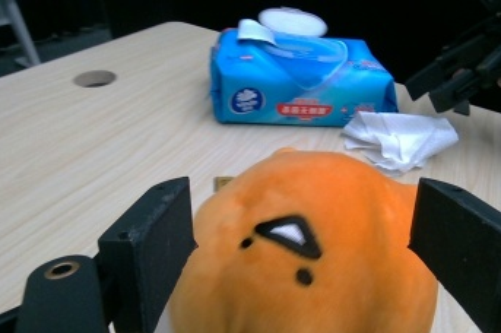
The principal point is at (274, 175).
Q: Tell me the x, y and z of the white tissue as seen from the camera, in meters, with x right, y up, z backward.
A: (0.123, 0.036, -0.315)
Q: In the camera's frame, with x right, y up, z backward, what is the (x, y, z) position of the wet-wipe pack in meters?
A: (0.017, 0.097, -0.320)
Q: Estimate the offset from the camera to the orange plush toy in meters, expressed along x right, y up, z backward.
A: (0.011, -0.036, -0.110)
